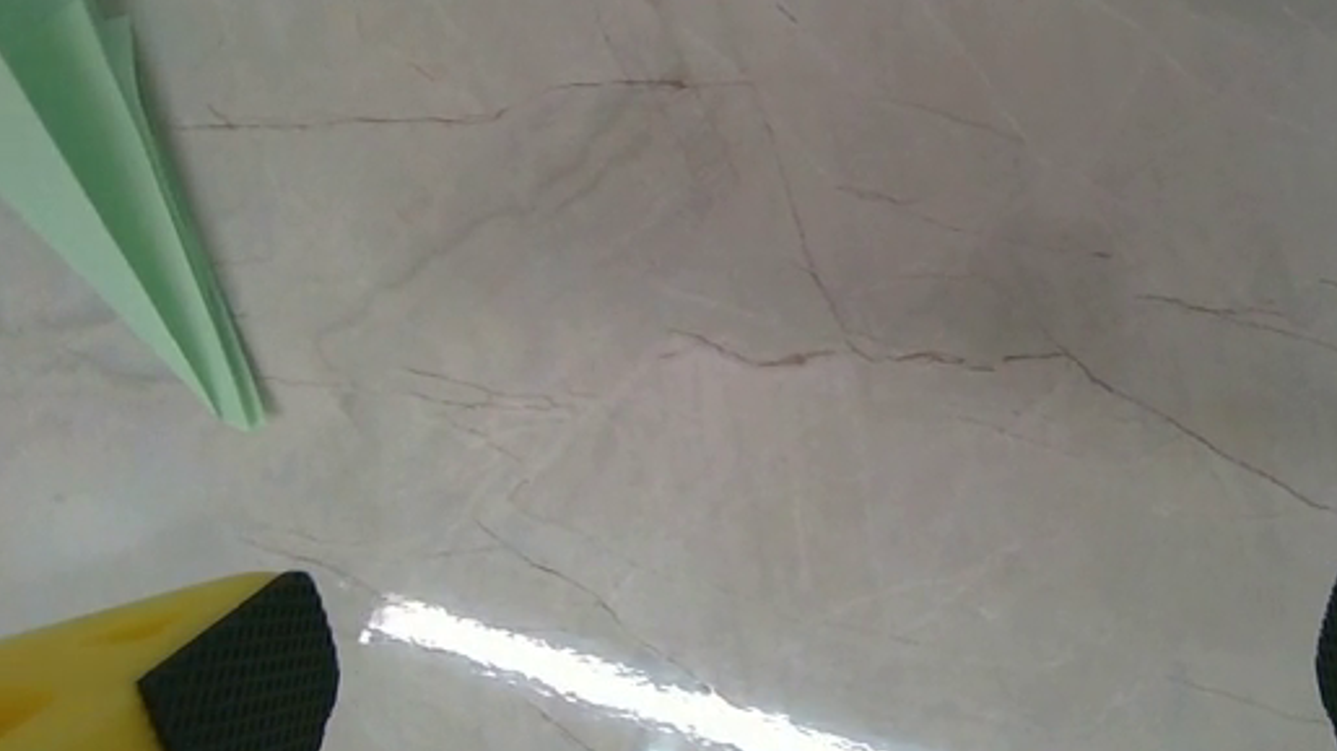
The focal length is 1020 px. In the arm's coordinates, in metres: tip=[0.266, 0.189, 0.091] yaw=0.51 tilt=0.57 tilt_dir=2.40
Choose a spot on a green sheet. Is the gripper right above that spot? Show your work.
Green sheet: pixel (79, 167)
Where the gripper would land: (917, 484)
Offset right in the picture ~ -0.176 m
Offset up in the picture ~ 0.062 m
Picture right, in the arm's axes = (cos(yaw), sin(yaw)) = (cos(0.51), sin(0.51)) = (0.873, 0.488)
Picture up, in the arm's axes = (-sin(yaw), cos(yaw)) = (-0.488, 0.873)
Move = offset right * picture right + offset up * picture up = -0.176 * (0.873, 0.488) + 0.062 * (-0.488, 0.873) = (-0.184, -0.032) m
Goal = tip + move = (0.266, 0.189) + (-0.184, -0.032) = (0.082, 0.157) m
Distance to move = sqrt((-0.184)**2 + (-0.032)**2) = 0.187 m
Lined up (within 0.02 m)? 0.187 >= 0.02, so no
